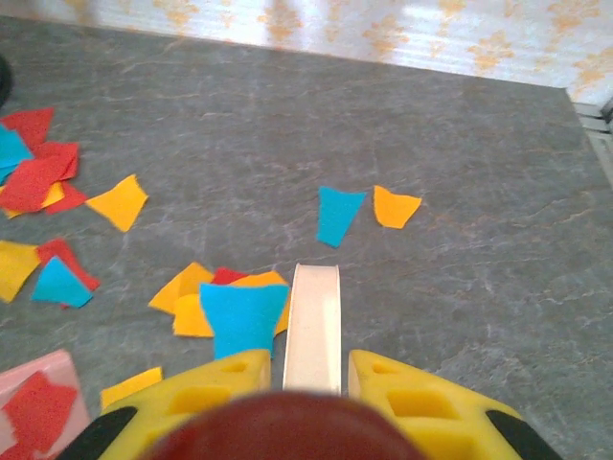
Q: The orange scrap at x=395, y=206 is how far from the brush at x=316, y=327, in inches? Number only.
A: 9.6
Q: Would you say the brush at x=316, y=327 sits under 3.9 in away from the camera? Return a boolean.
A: false
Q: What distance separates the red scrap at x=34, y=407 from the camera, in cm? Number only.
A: 25.5
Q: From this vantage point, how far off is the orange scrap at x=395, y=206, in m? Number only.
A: 0.379
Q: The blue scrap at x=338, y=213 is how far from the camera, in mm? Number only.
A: 369
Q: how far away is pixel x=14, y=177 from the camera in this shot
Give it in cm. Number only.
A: 36.1
